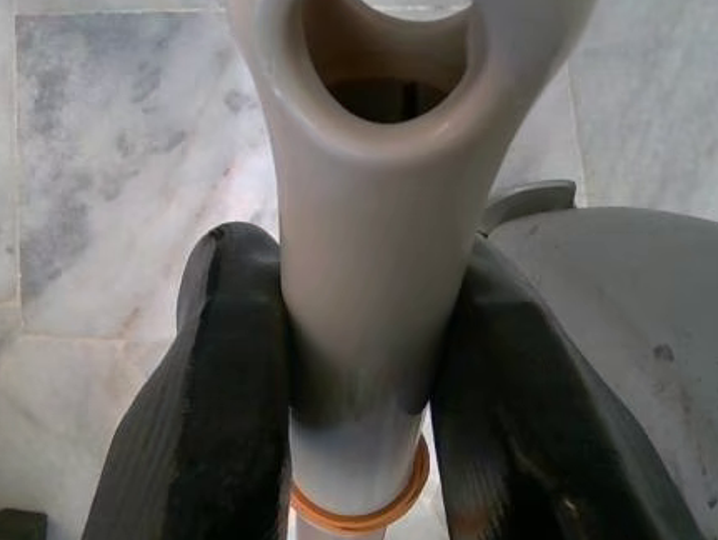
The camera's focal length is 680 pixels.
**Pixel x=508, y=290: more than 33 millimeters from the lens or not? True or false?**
true

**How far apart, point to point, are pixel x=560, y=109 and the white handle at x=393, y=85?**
They're about 612 millimeters apart.

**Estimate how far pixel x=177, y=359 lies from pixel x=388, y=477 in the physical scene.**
Straight line: 50 millimeters.

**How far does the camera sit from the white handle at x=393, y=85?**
Looks like 62 millimeters.

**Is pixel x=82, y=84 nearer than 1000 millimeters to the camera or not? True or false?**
true

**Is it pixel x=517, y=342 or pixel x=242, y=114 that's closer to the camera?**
Pixel x=517, y=342 is the nearer one.

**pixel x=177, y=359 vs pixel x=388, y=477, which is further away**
Pixel x=388, y=477 is deeper.

